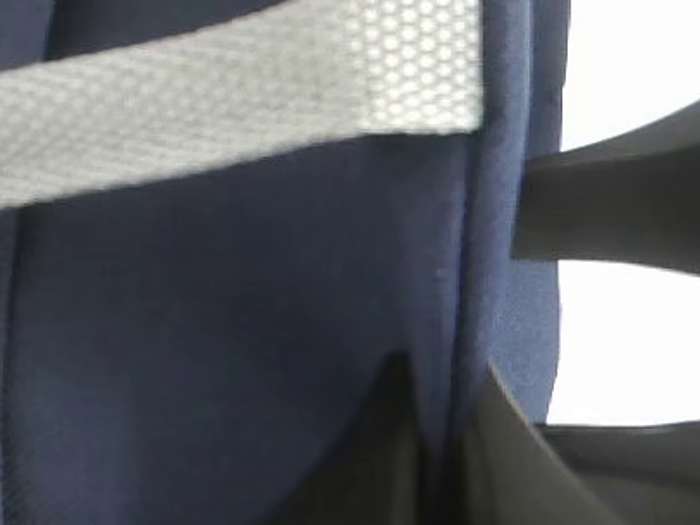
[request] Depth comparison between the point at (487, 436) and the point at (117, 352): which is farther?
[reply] The point at (117, 352).
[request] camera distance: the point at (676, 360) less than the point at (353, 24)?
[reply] No.
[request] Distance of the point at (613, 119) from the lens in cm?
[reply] 49.3 cm.
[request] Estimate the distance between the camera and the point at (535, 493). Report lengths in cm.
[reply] 8.1 cm.
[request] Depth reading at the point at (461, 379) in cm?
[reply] 10.3 cm.
